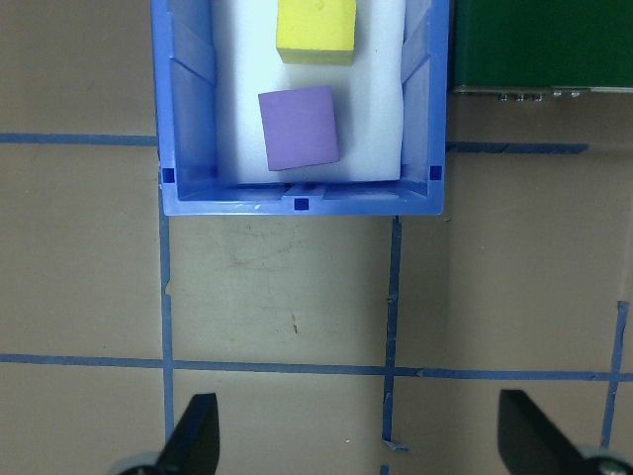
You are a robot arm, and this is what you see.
Please tell me the depth of the purple block at 298,127 as seen from the camera. -> Around 36.4 centimetres.
If I'm looking through this camera, how far away is the yellow block at 316,31? -> 35.0 centimetres, roughly.
What is the distance between the camera and pixel 237,454? -> Pixel 237,454 sits about 51.0 centimetres away.
Which sits further from the lens, pixel 442,37 or pixel 475,197? -> Pixel 475,197 lies farther out.
Between pixel 349,391 and pixel 184,124, which is nearer the lens? -> That's pixel 184,124.
How much distance separates the camera from pixel 423,391? -> I'd estimate 49.0 centimetres.
How far away does pixel 115,341 sit from the point where this was shot? -> It's about 49.3 centimetres away.
